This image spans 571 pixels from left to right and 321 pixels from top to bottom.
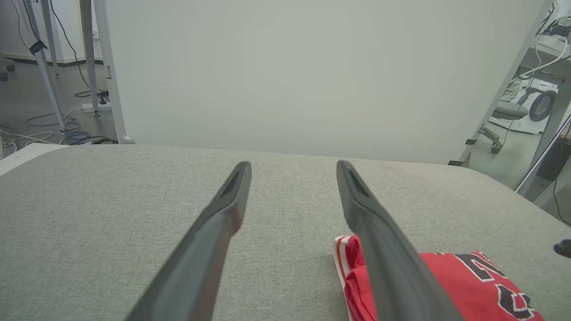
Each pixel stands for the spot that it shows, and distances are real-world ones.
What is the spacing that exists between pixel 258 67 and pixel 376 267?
622 millimetres

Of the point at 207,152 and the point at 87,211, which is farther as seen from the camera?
the point at 207,152

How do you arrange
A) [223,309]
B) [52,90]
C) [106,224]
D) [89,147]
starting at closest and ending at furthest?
[223,309] → [106,224] → [89,147] → [52,90]

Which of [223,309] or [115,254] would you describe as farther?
[115,254]

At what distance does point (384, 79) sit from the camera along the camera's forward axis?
649 mm

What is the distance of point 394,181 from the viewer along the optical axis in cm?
44.9

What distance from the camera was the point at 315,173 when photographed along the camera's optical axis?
42.7 cm

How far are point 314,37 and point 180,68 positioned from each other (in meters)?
0.38

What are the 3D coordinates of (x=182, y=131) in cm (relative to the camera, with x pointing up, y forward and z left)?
(6.9, 69.7, 32.7)

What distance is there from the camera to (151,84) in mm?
619

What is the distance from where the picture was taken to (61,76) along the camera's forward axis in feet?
6.62

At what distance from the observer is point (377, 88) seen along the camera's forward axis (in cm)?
66.3

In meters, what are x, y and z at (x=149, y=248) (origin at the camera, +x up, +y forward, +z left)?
(-0.106, 0.237, 0.150)

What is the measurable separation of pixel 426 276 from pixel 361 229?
0.03 metres

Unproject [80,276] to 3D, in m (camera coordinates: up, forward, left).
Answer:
(-0.120, 0.199, 0.197)

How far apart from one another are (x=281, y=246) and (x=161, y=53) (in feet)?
1.96

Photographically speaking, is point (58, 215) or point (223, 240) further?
point (58, 215)

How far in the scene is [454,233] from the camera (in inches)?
12.97

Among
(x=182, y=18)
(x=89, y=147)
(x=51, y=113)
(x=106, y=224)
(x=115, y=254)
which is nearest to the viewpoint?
(x=115, y=254)

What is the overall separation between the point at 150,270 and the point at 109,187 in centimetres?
16.7

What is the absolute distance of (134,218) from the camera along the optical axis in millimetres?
269

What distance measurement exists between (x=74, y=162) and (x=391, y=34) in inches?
30.46

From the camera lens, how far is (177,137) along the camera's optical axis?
0.71 metres
